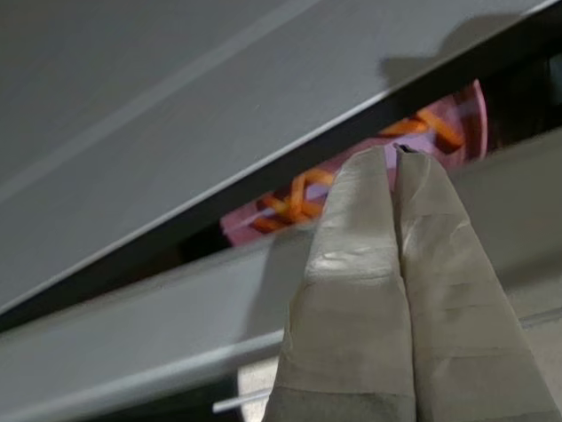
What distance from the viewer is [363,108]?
5.93 inches

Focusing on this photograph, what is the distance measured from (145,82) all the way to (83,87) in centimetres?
2.9

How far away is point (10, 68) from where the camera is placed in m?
0.230

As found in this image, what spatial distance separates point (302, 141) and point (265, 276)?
39 millimetres

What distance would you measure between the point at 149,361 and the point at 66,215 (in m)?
0.060

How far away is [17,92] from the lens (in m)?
0.225

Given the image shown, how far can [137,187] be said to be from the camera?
184 mm

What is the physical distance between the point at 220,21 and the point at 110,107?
4.9cm

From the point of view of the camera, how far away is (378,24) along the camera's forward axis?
15.3cm

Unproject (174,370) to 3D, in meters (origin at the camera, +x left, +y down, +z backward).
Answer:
(0.030, 0.045, -0.166)

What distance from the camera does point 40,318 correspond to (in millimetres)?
204

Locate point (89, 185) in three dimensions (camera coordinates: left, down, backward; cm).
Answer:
(6.3, -0.9, -19.5)

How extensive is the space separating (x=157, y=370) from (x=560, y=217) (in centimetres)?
11.6

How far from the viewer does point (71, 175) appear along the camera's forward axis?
200mm

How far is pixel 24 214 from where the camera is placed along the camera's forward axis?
0.207m

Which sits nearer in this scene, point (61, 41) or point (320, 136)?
point (320, 136)

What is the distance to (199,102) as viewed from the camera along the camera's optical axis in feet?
0.587

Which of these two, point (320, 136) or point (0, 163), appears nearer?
point (320, 136)

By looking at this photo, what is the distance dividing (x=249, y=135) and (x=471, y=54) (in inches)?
2.59

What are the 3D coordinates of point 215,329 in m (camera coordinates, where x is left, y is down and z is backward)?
(0.018, 0.033, -0.162)
